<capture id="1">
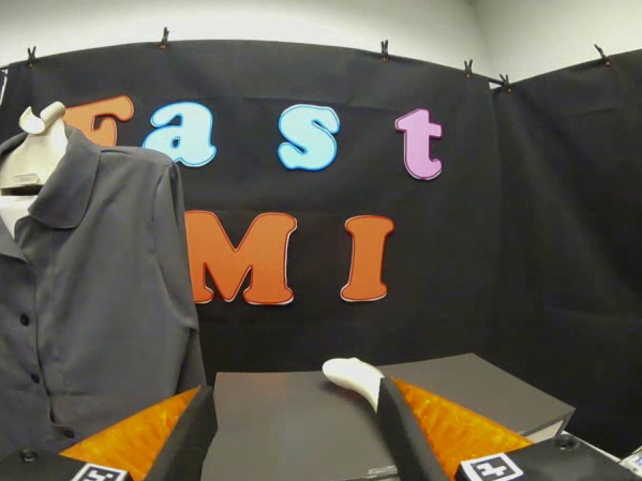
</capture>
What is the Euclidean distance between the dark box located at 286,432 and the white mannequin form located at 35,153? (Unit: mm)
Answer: Straight line: 595 mm.
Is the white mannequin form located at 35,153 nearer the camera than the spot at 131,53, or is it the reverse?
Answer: The white mannequin form located at 35,153 is nearer.
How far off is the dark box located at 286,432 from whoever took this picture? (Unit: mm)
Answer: Approximately 437 mm.
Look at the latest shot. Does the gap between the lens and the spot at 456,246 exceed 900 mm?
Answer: Yes.
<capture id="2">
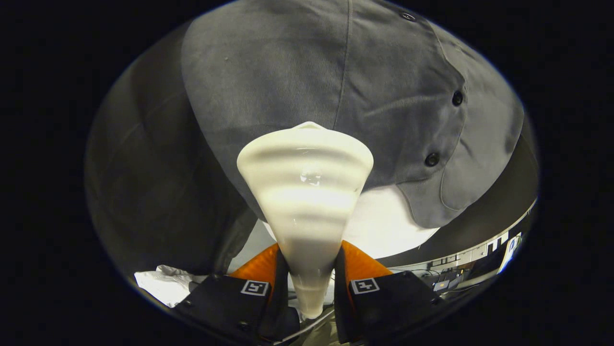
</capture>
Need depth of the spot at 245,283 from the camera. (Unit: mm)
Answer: Depth: 62 mm.
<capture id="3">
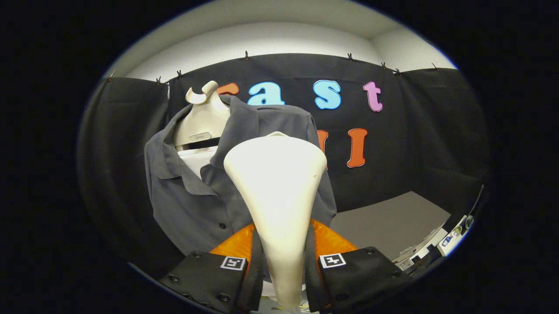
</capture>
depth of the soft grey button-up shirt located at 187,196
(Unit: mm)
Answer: Somewhere near 248 mm.
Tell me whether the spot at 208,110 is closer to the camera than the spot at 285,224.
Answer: No.
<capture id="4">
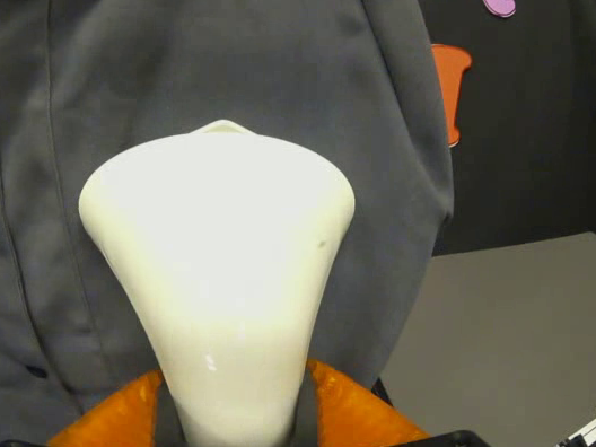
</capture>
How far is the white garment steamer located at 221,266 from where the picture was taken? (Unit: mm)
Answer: Roughly 106 mm.
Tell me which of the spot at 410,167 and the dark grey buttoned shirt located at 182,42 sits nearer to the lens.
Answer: The dark grey buttoned shirt located at 182,42 is closest.
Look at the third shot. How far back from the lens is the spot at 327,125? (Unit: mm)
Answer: Looks like 945 mm.
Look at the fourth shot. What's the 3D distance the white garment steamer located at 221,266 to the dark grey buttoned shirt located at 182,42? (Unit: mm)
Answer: approx 111 mm
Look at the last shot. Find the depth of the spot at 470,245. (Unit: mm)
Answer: Approximately 1217 mm.
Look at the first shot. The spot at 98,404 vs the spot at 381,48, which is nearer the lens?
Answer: The spot at 98,404 is the nearer one.
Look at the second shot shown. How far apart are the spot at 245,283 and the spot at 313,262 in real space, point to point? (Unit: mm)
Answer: It's about 54 mm.
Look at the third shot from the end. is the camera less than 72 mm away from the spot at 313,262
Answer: No.
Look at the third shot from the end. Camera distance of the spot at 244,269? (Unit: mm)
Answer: The depth is 83 mm.
